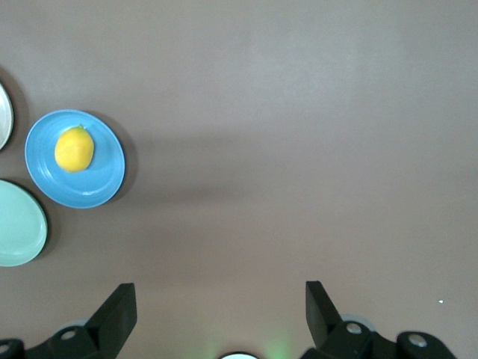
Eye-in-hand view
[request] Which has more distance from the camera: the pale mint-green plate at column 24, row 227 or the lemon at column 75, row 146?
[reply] pale mint-green plate
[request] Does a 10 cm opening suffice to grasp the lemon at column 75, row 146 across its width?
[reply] yes
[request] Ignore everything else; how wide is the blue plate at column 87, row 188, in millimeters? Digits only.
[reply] 201
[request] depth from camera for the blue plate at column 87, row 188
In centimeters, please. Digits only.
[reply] 59.9
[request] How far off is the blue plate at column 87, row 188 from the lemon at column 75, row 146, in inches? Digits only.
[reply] 4.3
